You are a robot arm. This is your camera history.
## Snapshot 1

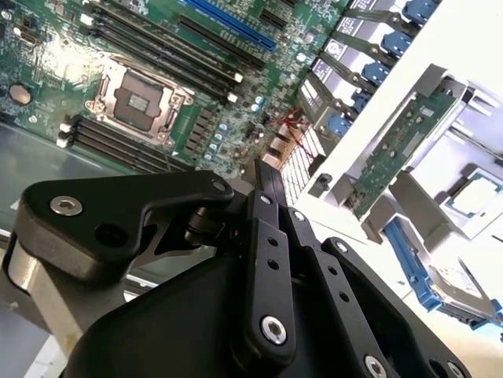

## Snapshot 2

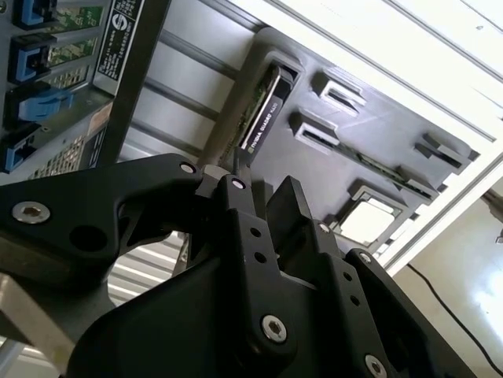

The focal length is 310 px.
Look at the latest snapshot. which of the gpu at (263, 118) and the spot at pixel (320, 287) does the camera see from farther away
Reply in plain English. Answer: the gpu at (263, 118)
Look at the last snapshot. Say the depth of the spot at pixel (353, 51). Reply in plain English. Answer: 0.242 metres.
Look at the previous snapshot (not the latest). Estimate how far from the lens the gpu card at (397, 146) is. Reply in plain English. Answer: It's roughly 0.323 metres from the lens.
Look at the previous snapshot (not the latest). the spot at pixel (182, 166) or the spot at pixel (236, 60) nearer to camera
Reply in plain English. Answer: That would be the spot at pixel (236, 60).
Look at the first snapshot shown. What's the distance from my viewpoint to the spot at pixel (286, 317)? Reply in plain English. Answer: Roughly 0.066 metres from the viewpoint.
